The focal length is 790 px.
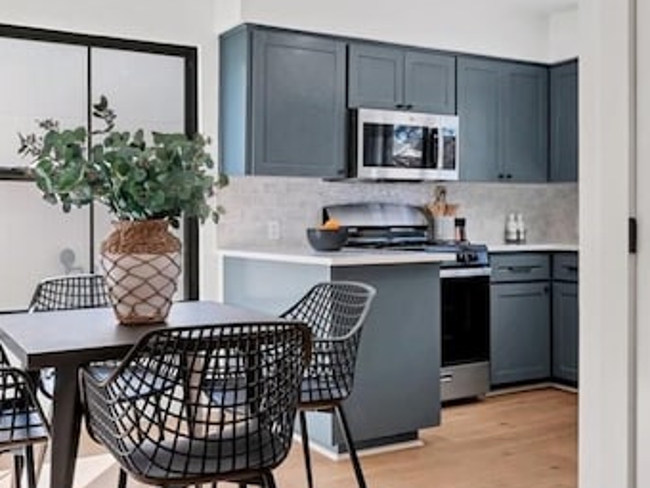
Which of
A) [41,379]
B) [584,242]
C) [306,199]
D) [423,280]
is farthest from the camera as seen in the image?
[306,199]

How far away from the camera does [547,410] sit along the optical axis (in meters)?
4.76

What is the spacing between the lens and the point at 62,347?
6.78 feet

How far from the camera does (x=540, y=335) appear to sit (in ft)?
17.4

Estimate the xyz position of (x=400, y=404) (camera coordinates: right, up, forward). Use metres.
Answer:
(0.37, -0.79, 3.93)

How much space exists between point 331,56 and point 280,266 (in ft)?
4.74

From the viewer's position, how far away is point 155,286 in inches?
97.3

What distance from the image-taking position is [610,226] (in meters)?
2.24

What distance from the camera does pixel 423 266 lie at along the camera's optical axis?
13.1 ft

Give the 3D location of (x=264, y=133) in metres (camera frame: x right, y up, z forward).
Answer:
(-0.35, 0.64, 4.50)

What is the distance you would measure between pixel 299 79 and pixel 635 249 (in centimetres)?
282

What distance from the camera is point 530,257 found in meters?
5.25

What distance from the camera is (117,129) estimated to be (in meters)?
4.41

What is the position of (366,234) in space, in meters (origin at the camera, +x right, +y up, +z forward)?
(0.27, 0.06, 5.16)

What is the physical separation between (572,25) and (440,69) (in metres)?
1.13

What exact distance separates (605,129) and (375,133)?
2.71 metres

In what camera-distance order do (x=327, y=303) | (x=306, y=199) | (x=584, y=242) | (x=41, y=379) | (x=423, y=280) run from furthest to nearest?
(x=306, y=199)
(x=423, y=280)
(x=327, y=303)
(x=41, y=379)
(x=584, y=242)

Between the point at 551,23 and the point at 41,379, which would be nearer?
the point at 41,379

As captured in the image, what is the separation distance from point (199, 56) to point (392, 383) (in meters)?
2.25

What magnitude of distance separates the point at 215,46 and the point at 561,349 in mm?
2997

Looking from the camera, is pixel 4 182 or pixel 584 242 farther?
pixel 4 182

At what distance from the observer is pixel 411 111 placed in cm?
508

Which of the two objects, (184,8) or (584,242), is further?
(184,8)
